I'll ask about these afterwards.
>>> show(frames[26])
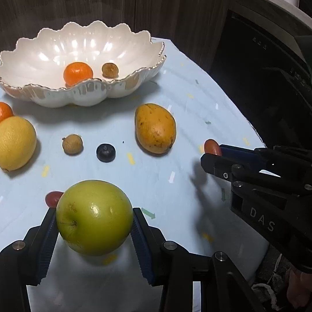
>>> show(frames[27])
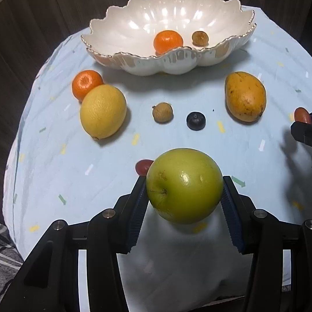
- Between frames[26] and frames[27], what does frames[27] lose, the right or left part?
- right
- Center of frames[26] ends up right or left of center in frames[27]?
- right
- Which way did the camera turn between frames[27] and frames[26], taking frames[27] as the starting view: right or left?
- right
